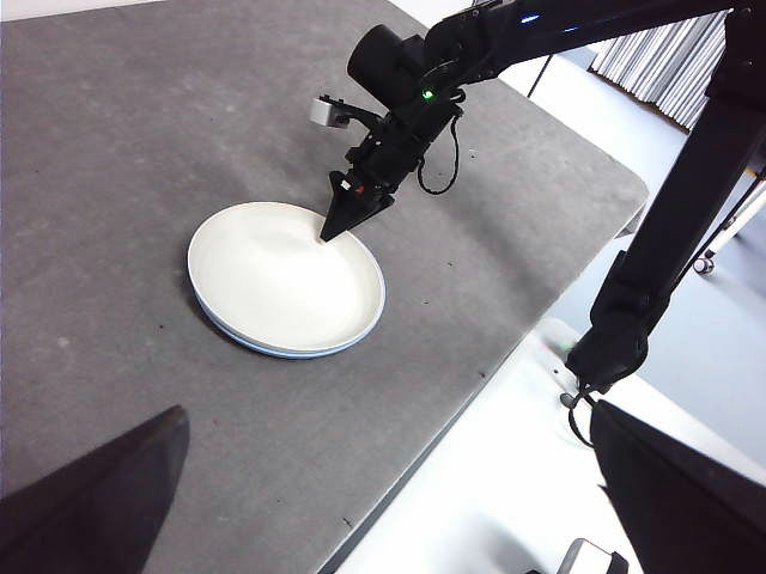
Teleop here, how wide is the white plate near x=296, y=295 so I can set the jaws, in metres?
0.205 metres
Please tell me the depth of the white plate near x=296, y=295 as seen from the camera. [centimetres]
57.3 centimetres
